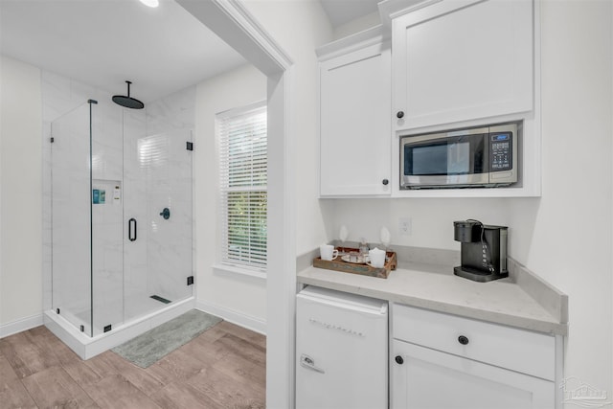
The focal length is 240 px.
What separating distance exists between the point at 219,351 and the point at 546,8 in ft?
9.50

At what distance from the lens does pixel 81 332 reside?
83.2 inches

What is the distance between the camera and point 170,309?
257 centimetres

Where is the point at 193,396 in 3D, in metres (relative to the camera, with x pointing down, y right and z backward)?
(1.26, -0.74, -1.59)

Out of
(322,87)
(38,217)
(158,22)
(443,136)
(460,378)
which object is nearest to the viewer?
(460,378)

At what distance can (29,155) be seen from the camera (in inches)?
98.1

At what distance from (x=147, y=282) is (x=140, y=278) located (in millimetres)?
107

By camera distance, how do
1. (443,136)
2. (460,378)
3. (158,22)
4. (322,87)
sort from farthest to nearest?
(158,22) → (322,87) → (443,136) → (460,378)

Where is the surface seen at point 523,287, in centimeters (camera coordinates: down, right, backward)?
(39, 102, -114)

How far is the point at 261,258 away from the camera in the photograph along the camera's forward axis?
8.00ft

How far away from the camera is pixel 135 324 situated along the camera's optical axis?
225 cm

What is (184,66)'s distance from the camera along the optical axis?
2529mm

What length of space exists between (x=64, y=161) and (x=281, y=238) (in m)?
2.70

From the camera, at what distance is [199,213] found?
9.20ft

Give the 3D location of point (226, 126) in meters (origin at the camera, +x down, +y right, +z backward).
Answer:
(-0.85, -0.88, -2.66)

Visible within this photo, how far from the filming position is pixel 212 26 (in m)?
1.02

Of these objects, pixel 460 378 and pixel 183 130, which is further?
pixel 183 130

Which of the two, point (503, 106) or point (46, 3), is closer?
point (503, 106)

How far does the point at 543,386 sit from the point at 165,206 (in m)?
3.47

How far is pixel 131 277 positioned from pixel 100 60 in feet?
8.05

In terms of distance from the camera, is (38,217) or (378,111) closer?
(378,111)

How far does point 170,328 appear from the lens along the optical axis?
2404mm

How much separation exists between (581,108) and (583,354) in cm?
81
